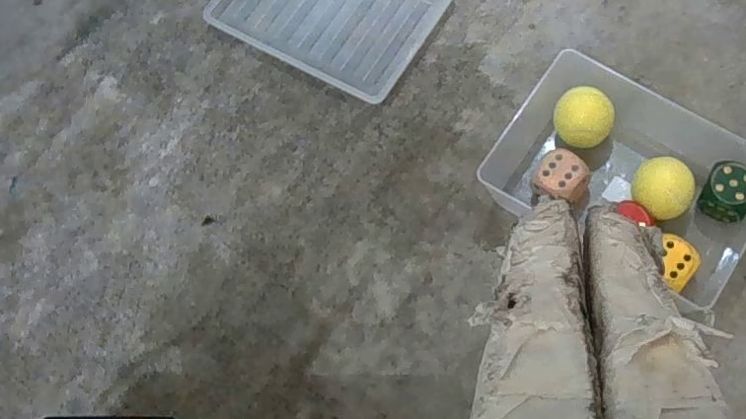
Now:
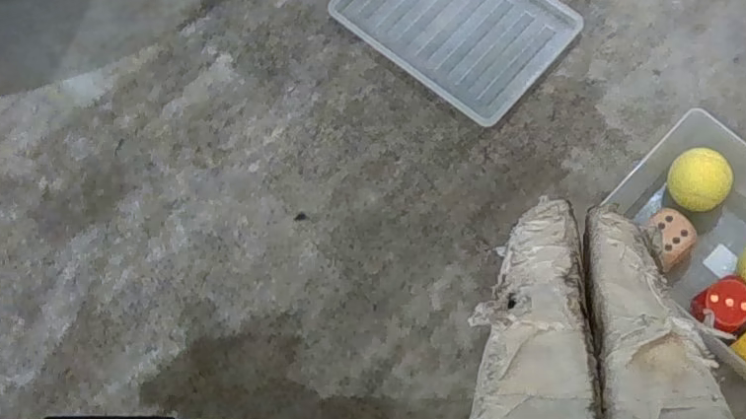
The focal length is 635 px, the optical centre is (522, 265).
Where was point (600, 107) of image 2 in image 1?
[483, 68]
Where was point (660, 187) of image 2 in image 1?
[551, 132]
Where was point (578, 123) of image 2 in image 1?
[464, 86]
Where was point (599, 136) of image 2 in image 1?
[486, 95]
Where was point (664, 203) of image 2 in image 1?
[555, 146]
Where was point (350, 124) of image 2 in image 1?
[244, 124]
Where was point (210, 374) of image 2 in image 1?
[140, 387]
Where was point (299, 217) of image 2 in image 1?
[206, 221]
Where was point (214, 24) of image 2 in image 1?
[93, 49]
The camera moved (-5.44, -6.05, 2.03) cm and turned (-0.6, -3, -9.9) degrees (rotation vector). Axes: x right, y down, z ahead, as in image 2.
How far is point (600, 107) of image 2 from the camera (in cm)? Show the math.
Same point in image 1: (483, 68)
Lens distortion: small
Corrected for the turn = (483, 68) rotated by (0.6, 3, 9.9) degrees = (551, 60)
Shift in x = 551 - 600 = -49 px
Pixels from centre = 551 - 522 = 29 px
Depth = (focal length * move right - pixels from centre * move ahead) / shift = (635 * (-5.44) - 29 * 2.03) / (-49) = (-3454.4 - 58.87) / (-49) = -3513.27 / (-49) = 71.7 cm
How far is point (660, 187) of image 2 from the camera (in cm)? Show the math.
Same point in image 1: (551, 132)
Lens distortion: small
Corrected for the turn = (551, 132) rotated by (0.6, 3, 9.9) degrees = (608, 134)
Shift in y = 134 - 187 = -53 px
Pixels from centre = 134 - 265 = -131 px
Depth = (focal length * move down - pixels from centre * move ahead) / shift = (635 * (-6.05) - (-131) * 2.03) / (-53) = (-3841.75 - (-265.93)) / (-53) = -3575.82 / (-53) = 67.5 cm
